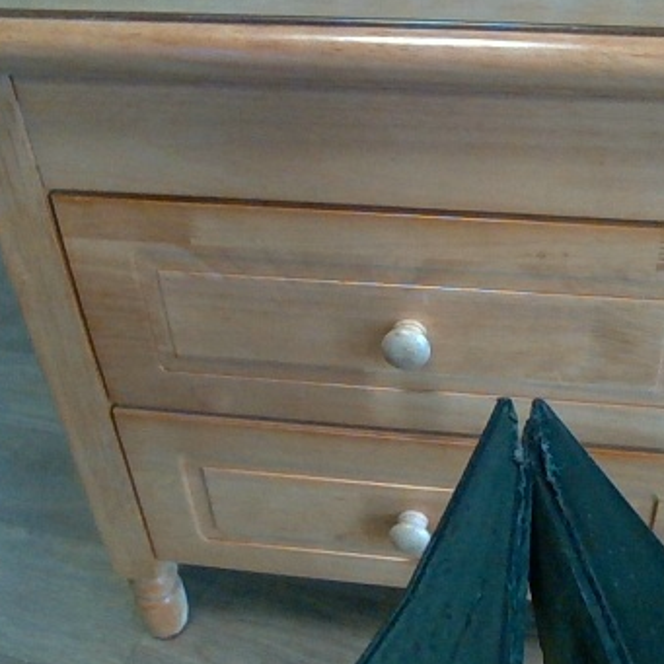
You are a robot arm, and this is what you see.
The shallower bottom drawer — depth? (Unit: centimetres) Leave out the unit. 50.3
What does the round knob measure across? (Unit: centimetres) Leave out the unit. 2.5
From this vantage point, how far off is the round knob? (Unit: centimetres) Leave out the unit. 39.5
